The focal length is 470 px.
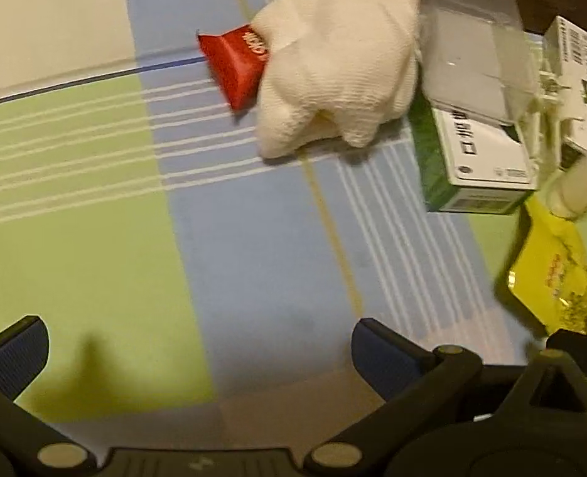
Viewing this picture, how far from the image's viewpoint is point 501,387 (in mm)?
91

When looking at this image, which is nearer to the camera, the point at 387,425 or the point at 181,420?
the point at 387,425

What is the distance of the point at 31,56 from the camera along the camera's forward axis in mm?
225

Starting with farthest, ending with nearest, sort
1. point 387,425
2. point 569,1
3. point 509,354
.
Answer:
point 569,1, point 509,354, point 387,425

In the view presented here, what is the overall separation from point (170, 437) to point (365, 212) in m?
0.143

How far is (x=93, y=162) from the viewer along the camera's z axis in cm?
21.4

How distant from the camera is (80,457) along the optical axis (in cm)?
5.8

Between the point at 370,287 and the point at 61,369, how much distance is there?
0.487 feet

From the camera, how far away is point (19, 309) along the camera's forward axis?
0.189m

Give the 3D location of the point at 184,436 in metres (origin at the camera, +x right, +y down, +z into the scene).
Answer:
(-0.044, 0.086, 0.185)

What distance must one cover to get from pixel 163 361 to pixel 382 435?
0.144m

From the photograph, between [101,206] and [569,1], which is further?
[569,1]

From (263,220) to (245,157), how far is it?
0.034 m

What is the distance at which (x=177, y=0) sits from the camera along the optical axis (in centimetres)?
25.7

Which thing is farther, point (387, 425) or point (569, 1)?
point (569, 1)

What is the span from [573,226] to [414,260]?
11.7 centimetres

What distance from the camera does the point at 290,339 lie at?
0.211m

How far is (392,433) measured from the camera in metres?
0.071

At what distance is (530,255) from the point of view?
0.220 m

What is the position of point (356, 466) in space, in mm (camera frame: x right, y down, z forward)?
(10, 33, 63)

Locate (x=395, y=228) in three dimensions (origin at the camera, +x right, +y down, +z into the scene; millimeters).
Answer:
(53, -5, 238)

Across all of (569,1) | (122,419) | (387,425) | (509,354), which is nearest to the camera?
(387,425)

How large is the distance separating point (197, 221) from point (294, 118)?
67 millimetres
